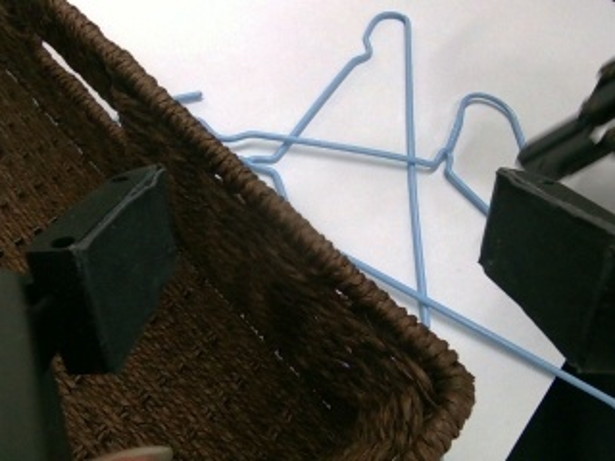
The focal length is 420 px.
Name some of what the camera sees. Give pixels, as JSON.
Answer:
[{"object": "wires", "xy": [408, 164]}]

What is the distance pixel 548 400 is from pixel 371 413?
159 millimetres

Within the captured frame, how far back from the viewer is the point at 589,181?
31.2cm

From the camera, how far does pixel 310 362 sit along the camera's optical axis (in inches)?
6.45

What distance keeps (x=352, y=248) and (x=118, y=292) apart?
0.182m

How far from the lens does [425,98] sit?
0.329 meters

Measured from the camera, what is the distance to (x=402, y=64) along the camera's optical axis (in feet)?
1.138

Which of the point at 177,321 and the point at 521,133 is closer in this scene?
the point at 177,321

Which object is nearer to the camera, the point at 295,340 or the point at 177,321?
the point at 295,340

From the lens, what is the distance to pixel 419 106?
32.4cm

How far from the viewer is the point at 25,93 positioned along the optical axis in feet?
0.859

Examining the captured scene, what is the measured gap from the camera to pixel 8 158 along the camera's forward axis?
0.774ft

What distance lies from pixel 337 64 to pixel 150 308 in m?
0.291

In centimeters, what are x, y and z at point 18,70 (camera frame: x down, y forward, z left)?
(-9.8, 25.0, 17.7)

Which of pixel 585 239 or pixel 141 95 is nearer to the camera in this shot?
pixel 585 239

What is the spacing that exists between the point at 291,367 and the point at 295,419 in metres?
0.023

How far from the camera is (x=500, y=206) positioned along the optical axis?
99 millimetres

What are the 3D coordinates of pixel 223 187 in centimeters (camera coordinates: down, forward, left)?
(-1.3, 12.7, 2.6)
